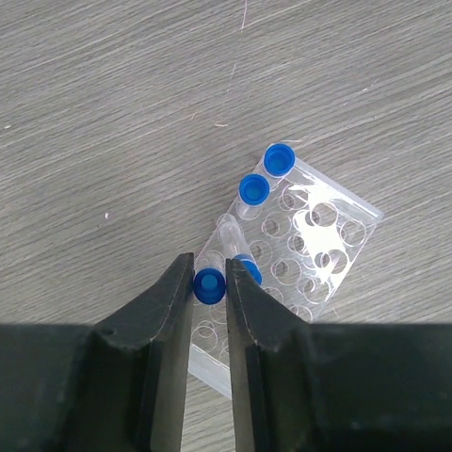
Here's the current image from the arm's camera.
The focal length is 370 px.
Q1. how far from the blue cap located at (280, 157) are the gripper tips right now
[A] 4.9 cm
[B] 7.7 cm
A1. B

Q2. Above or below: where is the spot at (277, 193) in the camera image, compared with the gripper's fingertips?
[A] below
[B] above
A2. B

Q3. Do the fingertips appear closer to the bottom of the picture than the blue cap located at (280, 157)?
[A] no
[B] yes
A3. B

